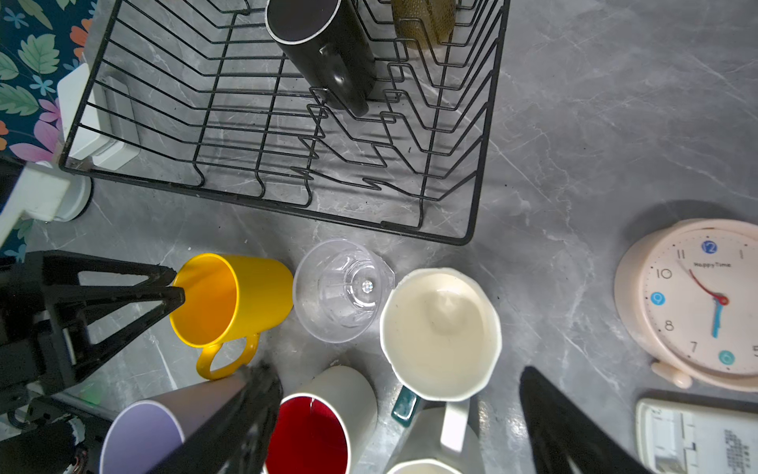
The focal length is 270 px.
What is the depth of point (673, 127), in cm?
26.8
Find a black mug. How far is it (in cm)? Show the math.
Location: (314, 28)
Endpoints: (299, 71), (359, 22)
Apparent size = √((359 - 299)² + (71 - 22)²) = 77 px
Real size ≈ 7.2 cm
Depth = focal length × real size / apparent size = 270 × 7.2 / 77 = 25.2 cm
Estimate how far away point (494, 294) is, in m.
0.283
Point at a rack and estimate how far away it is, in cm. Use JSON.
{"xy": [243, 139], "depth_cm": 38.9}
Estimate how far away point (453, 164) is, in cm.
31.3
